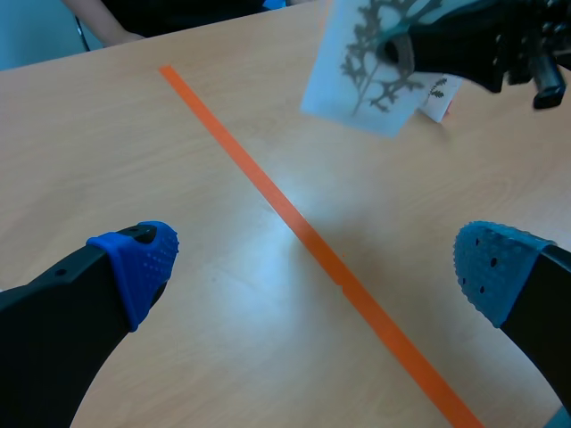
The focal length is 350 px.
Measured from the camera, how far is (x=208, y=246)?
0.332 metres

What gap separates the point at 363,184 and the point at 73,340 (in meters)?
0.348

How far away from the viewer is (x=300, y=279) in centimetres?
31.8

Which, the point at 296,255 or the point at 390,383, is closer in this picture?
the point at 390,383

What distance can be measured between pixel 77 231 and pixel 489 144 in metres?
0.482

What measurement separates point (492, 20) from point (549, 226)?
0.274 meters

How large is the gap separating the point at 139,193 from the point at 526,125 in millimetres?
498

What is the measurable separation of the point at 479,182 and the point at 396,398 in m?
0.267

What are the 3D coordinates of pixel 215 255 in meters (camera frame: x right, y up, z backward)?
(-0.068, -0.032, -0.327)

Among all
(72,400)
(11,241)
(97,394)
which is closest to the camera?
(72,400)

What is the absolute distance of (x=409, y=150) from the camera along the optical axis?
425mm

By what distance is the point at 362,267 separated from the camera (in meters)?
0.328

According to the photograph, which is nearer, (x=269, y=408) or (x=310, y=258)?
(x=269, y=408)

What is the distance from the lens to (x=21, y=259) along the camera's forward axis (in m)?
0.313

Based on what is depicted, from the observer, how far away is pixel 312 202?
37.0cm

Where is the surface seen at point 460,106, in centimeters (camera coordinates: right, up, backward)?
(24.1, 16.1, -48.9)

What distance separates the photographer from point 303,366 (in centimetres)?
27.4

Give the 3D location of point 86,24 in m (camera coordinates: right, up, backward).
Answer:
(-0.470, 0.459, -0.809)

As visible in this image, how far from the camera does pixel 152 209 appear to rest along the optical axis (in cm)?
35.2

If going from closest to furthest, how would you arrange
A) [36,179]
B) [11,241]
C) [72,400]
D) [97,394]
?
1. [72,400]
2. [97,394]
3. [11,241]
4. [36,179]

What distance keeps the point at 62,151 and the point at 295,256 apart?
291 millimetres

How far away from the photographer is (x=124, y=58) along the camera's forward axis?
1.646 ft

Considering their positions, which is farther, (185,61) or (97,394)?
(185,61)
